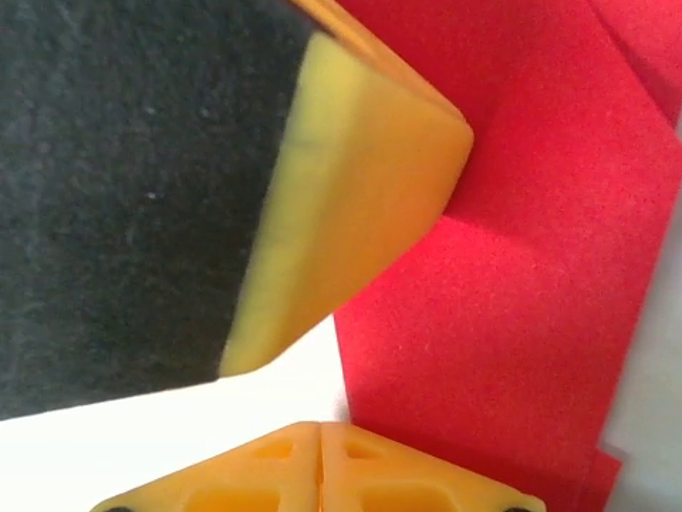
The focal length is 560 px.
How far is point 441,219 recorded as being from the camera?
81 mm

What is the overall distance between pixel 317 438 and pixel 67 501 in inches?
4.25

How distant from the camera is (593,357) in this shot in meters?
0.072

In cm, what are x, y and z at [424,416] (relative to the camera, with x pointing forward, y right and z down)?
(8.6, 1.3, 2.4)

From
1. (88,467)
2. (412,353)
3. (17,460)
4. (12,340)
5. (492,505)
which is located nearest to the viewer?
(12,340)

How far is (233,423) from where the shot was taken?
0.110 meters

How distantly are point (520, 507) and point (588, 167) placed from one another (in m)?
0.041

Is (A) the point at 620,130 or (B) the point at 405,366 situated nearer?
(A) the point at 620,130

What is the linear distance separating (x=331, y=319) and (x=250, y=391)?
0.082 feet

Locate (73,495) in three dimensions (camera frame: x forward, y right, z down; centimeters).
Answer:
(15.0, -7.3, 6.5)

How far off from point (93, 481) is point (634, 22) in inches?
5.99

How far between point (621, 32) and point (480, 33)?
1.7cm

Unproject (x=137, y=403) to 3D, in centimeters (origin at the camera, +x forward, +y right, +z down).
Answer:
(12.8, -4.7, 3.4)

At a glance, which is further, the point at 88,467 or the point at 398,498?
the point at 88,467

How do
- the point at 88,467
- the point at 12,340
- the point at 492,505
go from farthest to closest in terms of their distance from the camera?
the point at 88,467, the point at 492,505, the point at 12,340

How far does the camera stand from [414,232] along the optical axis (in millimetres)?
72

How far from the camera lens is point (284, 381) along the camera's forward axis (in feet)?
0.333

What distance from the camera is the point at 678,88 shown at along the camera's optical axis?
62mm

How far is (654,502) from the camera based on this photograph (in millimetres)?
69

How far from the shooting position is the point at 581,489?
7.4cm

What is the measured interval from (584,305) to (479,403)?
0.021 m

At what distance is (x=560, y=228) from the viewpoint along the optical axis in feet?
0.237
